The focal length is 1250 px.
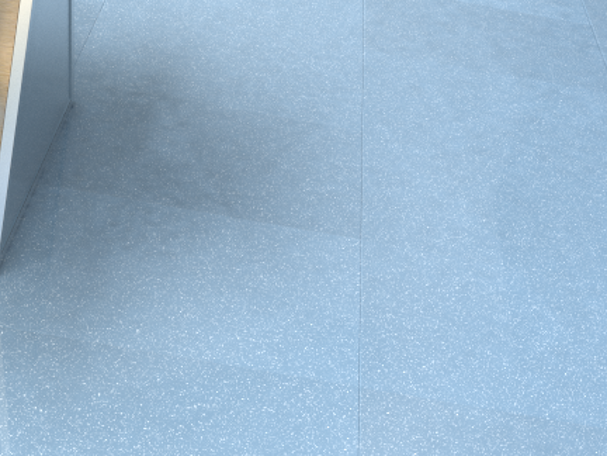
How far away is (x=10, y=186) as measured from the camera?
7.78 feet

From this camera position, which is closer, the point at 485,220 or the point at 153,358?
the point at 153,358

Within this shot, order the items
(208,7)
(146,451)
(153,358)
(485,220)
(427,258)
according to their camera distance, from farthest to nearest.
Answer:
(208,7), (485,220), (427,258), (153,358), (146,451)

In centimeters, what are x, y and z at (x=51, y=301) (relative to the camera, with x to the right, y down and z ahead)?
(-47, 14, 232)

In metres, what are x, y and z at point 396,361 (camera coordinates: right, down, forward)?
(0.18, 0.25, 2.36)

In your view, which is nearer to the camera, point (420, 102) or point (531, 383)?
point (531, 383)

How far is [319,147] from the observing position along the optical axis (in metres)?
3.00

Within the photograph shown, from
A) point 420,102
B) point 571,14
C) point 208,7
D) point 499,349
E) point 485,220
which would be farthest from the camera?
point 571,14

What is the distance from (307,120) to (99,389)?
1153 mm

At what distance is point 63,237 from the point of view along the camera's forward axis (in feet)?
8.21

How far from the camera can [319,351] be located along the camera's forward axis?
234 cm

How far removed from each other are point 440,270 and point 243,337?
52cm

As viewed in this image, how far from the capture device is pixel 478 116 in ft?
10.8

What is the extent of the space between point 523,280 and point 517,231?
195 mm

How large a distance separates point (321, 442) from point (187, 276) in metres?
0.50

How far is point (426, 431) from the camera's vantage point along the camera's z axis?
2.20 metres

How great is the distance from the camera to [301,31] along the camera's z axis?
3538 mm

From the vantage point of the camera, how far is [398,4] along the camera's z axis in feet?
12.6

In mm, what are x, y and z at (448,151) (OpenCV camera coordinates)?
(361, -190, 3092)

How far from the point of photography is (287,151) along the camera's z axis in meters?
2.95

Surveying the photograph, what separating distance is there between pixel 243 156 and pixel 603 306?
877 mm

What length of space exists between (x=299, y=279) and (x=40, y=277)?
1.69 feet

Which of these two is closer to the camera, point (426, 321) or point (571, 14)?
point (426, 321)
